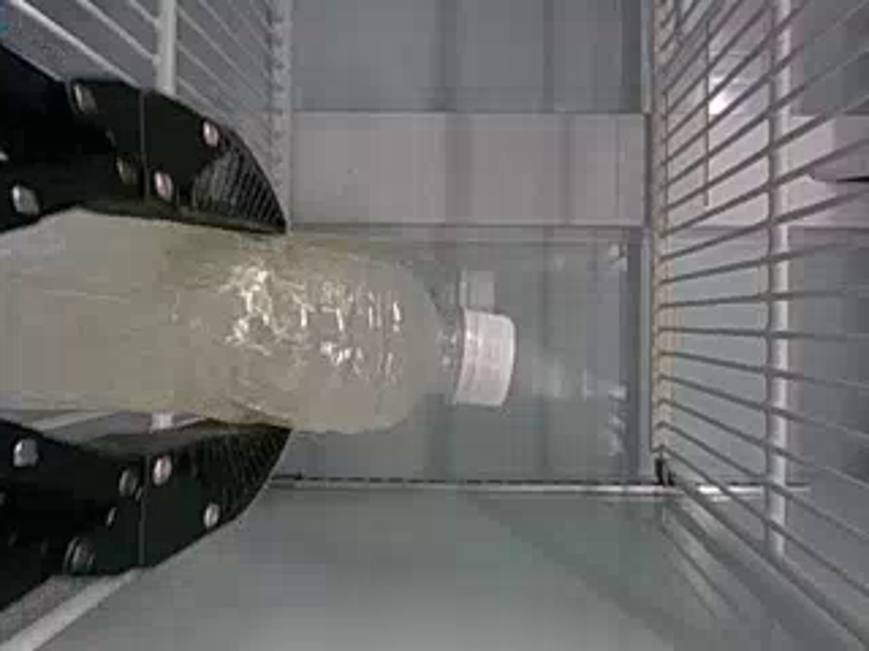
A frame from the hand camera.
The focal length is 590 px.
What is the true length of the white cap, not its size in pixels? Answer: 2.9 cm
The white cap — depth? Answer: 19.0 cm
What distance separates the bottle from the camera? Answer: 15.7 cm
